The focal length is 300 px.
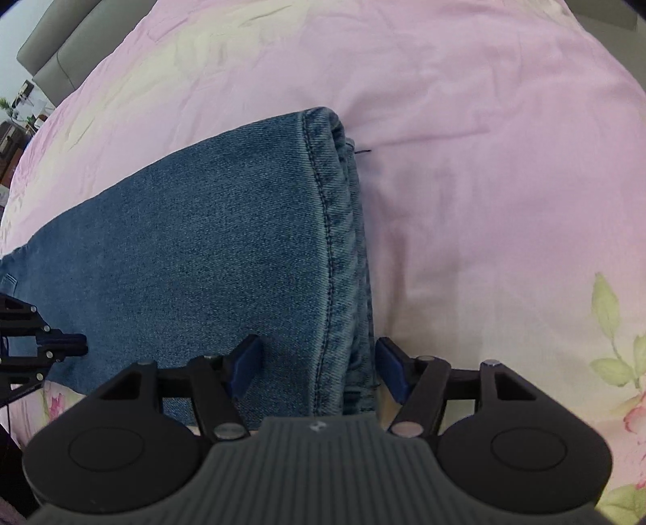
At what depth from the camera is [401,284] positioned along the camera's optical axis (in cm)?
15.1

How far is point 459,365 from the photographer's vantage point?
4.99 inches

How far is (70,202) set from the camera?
337mm

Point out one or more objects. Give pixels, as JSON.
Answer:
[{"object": "grey headboard", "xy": [61, 49]}]

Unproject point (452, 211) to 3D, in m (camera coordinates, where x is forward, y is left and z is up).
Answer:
(0.150, -0.073, 0.034)

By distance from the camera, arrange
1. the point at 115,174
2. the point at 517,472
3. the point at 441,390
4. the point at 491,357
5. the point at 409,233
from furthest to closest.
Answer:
the point at 115,174
the point at 409,233
the point at 491,357
the point at 441,390
the point at 517,472

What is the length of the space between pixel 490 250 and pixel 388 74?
14.4cm

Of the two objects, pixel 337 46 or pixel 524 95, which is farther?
pixel 337 46

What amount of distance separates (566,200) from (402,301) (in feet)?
0.363

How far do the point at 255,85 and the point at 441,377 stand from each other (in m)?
0.268

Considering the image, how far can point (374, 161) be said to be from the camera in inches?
7.02

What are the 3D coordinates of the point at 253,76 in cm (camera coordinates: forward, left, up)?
(23.4, 6.3, 18.6)

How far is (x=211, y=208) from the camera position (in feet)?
0.589

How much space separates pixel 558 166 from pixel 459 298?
10.0cm

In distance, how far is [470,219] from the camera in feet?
0.471

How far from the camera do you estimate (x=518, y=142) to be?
137 millimetres

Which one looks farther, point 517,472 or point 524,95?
point 524,95

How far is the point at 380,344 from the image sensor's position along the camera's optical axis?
0.127 metres
